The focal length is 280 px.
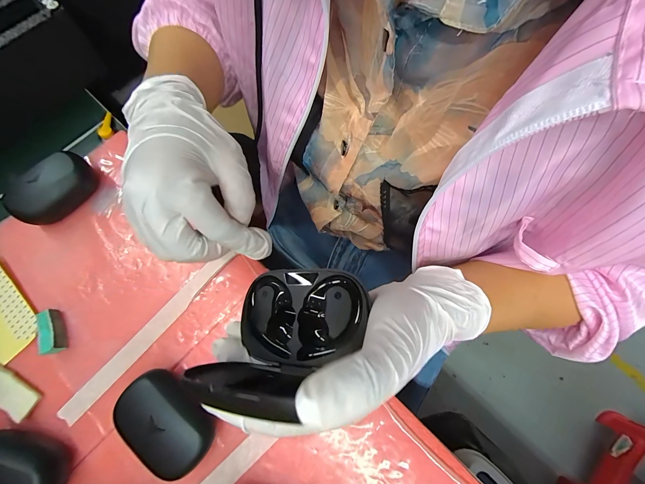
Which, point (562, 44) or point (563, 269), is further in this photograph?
point (563, 269)

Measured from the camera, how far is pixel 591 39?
8.9cm

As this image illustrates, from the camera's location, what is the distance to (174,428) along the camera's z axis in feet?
0.723

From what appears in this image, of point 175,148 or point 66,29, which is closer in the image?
point 175,148

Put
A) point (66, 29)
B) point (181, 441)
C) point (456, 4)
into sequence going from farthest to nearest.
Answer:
1. point (66, 29)
2. point (181, 441)
3. point (456, 4)

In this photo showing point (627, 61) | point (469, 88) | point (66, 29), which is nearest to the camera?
point (627, 61)

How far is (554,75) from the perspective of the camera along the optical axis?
0.097 meters

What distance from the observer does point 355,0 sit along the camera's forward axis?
15.1 centimetres

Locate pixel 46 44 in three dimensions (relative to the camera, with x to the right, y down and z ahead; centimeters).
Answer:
(-31.9, -22.9, 31.9)

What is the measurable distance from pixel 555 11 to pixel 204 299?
0.313m

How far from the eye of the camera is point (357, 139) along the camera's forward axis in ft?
0.623

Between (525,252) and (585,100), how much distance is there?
4.42 inches

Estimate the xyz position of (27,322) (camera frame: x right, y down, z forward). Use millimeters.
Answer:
(-293, 80, 274)

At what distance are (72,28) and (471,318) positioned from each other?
0.535 meters

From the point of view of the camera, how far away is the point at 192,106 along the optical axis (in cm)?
18.9

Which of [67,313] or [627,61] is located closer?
[627,61]

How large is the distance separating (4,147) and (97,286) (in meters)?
0.224

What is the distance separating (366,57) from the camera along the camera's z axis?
0.168 meters

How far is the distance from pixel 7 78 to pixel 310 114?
36.5 cm

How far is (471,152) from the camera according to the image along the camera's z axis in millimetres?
127

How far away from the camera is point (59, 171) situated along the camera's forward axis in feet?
0.965

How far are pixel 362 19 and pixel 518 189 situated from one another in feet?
0.442

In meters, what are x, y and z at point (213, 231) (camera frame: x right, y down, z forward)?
(-0.068, -0.007, 0.173)
